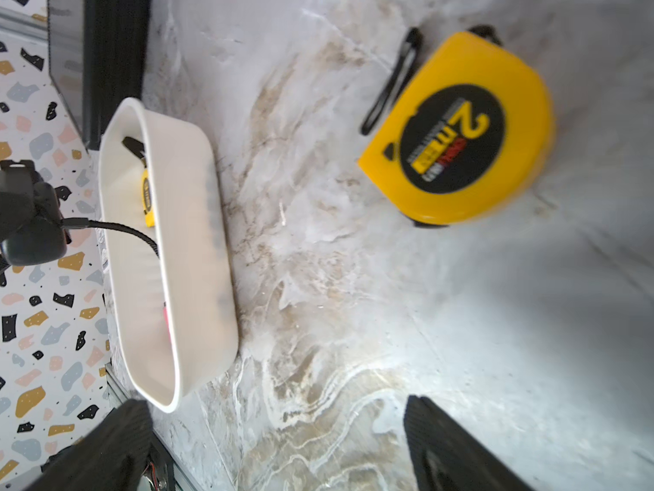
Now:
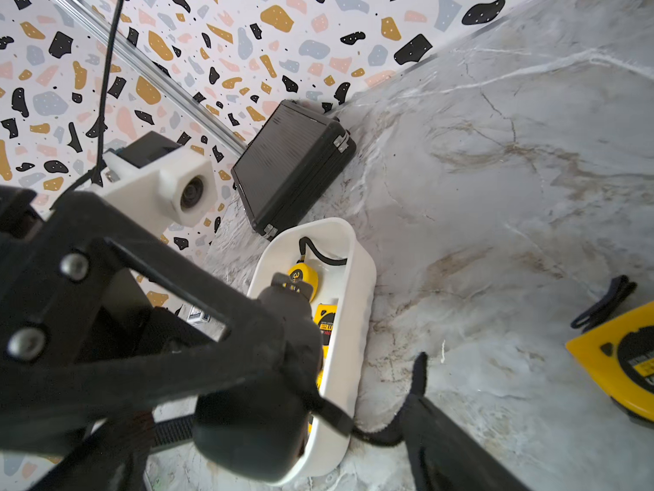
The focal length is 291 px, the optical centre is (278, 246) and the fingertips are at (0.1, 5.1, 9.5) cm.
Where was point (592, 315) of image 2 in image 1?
[381, 108]
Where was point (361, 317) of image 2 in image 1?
[198, 205]
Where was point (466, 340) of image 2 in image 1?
[296, 190]
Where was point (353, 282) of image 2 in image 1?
[161, 170]
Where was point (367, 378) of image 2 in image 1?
[236, 267]
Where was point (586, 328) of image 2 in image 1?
[376, 131]
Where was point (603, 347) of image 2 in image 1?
[386, 151]
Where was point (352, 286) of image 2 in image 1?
[161, 174]
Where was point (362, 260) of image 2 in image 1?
[179, 138]
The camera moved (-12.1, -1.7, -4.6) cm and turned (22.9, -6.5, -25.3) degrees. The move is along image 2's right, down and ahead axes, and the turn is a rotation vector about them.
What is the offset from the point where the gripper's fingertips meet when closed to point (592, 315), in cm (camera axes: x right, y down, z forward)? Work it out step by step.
In image 1: (381, 108)
Lens distortion: small
With the camera's turn undone = (381, 108) rotated by (-22.9, 6.5, 25.3) degrees = (435, 288)
Parallax in x = 435 - 592 = -157 px
Pixels from centre = 435 - 278 = 157 px
Depth = (focal length * move right - pixels from centre * move ahead) / parallax = (291 * (-12.1) - 157 * (-4.6)) / (-157) = (-3521.1 - (-722.2)) / (-157) = -2798.9 / (-157) = 17.8 cm
Right of the camera ≈ 19.3 cm
Down from the camera ≈ 3.9 cm
From the fingertips = (right, down, depth) - fingertips = (19.3, 3.9, 17.8) - (0.1, 5.1, 9.5) = (19.2, -1.2, 8.3) cm
If I closed now, would that point be between the fingertips? no
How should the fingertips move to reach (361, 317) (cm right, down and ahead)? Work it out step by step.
In image 1: (198, 205)
Lens distortion: small
With the camera's turn undone = (198, 205) rotated by (-22.9, 6.5, 25.3) degrees = (231, 296)
Parallax in x = 231 - 361 = -130 px
Pixels from centre = 231 - 278 = -47 px
Depth = (focal length * move right - pixels from centre * move ahead) / parallax = (291 * (-12.1) - (-47) * (-4.6)) / (-130) = (-3521.1 - 216.2) / (-130) = -3737.3 / (-130) = 28.7 cm
Right of the camera ≈ 8.2 cm
Down from the camera ≈ 6.5 cm
From the fingertips = (right, down, depth) - fingertips = (8.2, 6.5, 28.7) - (0.1, 5.1, 9.5) = (8.1, 1.4, 19.2) cm
If I closed now, would that point be between the fingertips? no
